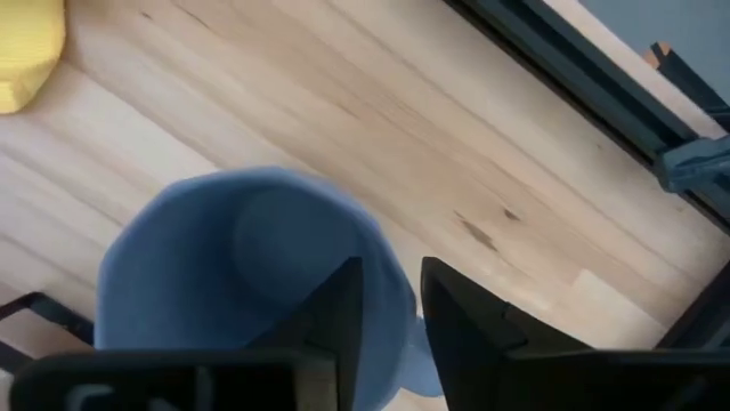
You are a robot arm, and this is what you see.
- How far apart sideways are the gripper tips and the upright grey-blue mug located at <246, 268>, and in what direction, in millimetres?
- 64 mm left.
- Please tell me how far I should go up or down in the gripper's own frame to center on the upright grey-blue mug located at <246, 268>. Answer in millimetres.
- 29 mm down.
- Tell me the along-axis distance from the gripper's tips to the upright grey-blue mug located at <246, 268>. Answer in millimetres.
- Approximately 52 mm.
